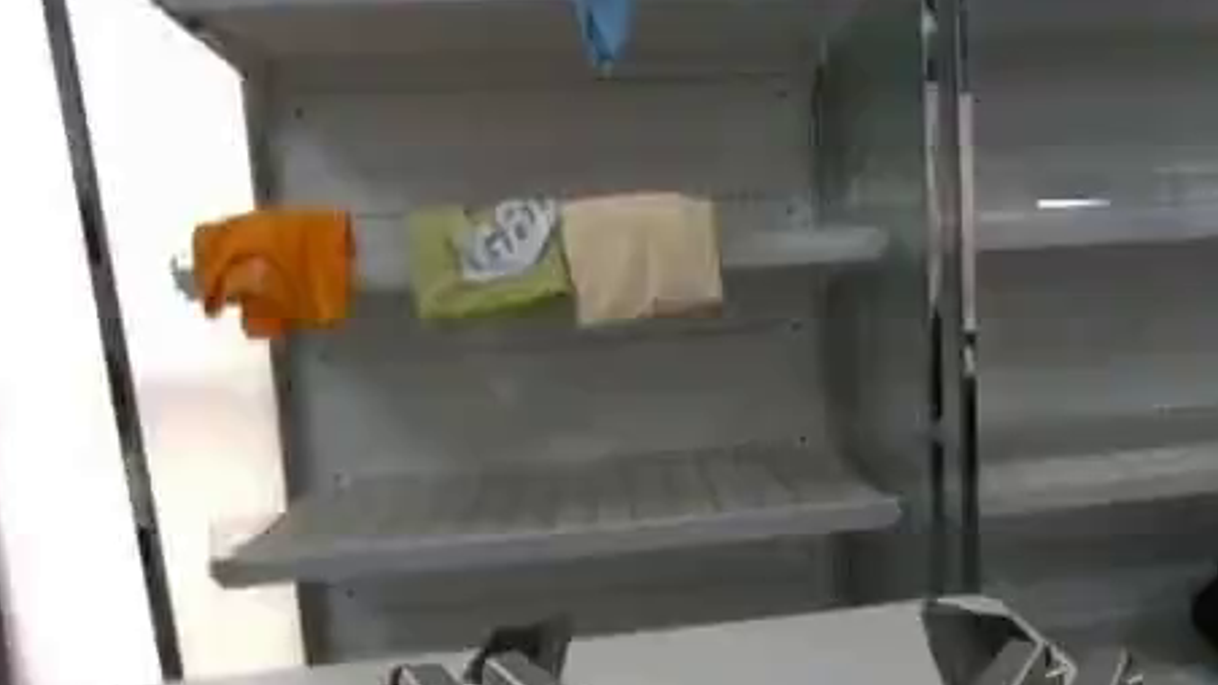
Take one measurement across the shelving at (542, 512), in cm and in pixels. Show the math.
Real span ≈ 87.2 cm
Opposite edges: (251, 538), (866, 484)
Apparent span = √((866 − 251)² + (538 − 484)²) = 617 px
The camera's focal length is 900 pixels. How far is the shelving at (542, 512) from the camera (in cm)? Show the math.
Distance = focal length × real span ÷ apparent span = 900 × 87.2 ÷ 617 = 127.2 cm
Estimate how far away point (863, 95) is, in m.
1.280
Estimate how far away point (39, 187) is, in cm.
159.5
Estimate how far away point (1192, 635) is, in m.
1.579
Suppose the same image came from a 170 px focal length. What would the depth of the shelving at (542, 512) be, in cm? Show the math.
Distance = focal length × real span ÷ apparent span = 170 × 87.2 ÷ 617 = 24.0 cm
